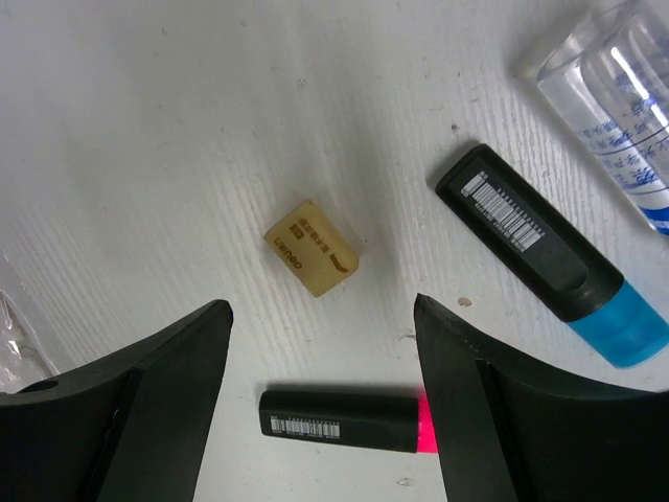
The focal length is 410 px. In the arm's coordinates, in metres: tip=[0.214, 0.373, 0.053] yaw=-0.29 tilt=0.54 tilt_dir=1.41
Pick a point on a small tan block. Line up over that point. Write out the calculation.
Small tan block: pixel (305, 240)
Going straight down, the gripper lands at: (325, 292)
Gap right in the image ≈ -0.006 m
Gap up in the image ≈ 0.021 m
Image right, in the arm's axes = (cos(yaw), sin(yaw)) = (cos(-0.29), sin(-0.29)) = (0.958, -0.286)
Image up, in the arm's axes = (-sin(yaw), cos(yaw)) = (0.286, 0.958)
Move = gap right × image right + gap up × image up = -0.006 × (0.958, -0.286) + 0.021 × (0.286, 0.958) = (0.000, 0.022) m
Target = tip + move = (0.214, 0.373) + (0.000, 0.022) = (0.214, 0.395) m
Distance to move = √(0.000² + 0.022²) = 0.022 m
Already lined up (within 0.02 m)? 0.022 ≥ 0.02, so no
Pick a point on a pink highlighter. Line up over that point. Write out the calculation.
Pink highlighter: pixel (379, 423)
Going straight down, the gripper lands at: (325, 292)
Gap right in the image ≈ 0.023 m
Gap up in the image ≈ -0.064 m
Image right, in the arm's axes = (cos(yaw), sin(yaw)) = (cos(-0.29), sin(-0.29)) = (0.958, -0.286)
Image up, in the arm's axes = (-sin(yaw), cos(yaw)) = (0.286, 0.958)
Move = gap right × image right + gap up × image up = 0.023 × (0.958, -0.286) + (-0.064) × (0.286, 0.958) = (0.004, -0.068) m
Target = tip + move = (0.214, 0.373) + (0.004, -0.068) = (0.218, 0.305) m
Distance to move = √(0.004² + (-0.068)²) = 0.068 m
Already lined up (within 0.02 m)? 0.068 ≥ 0.02, so no
